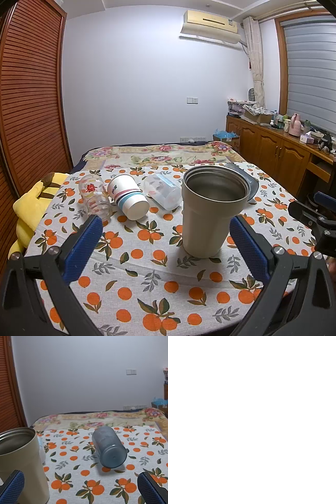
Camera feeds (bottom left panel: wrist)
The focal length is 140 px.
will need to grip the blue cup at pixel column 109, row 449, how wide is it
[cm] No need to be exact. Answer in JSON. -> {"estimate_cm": 6}
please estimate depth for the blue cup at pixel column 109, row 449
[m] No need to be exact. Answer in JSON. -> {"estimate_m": 0.28}
